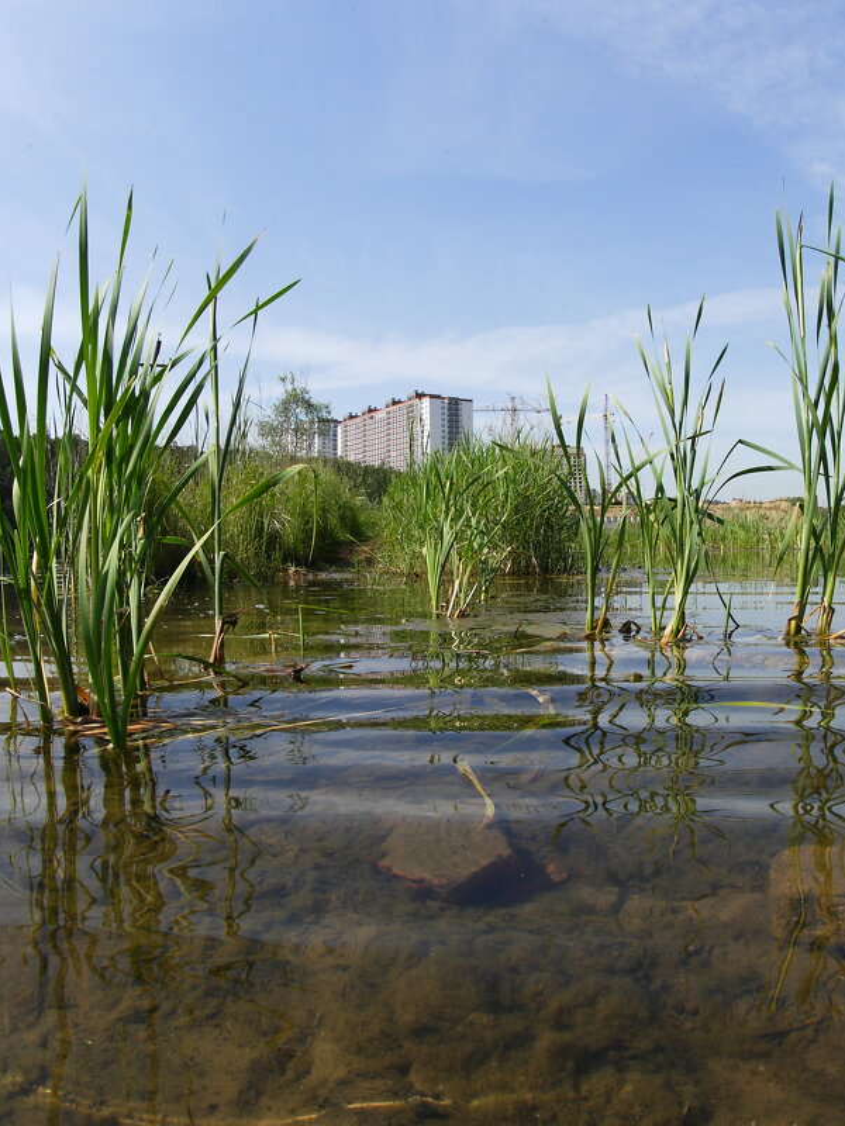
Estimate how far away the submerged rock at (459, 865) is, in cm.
147.0
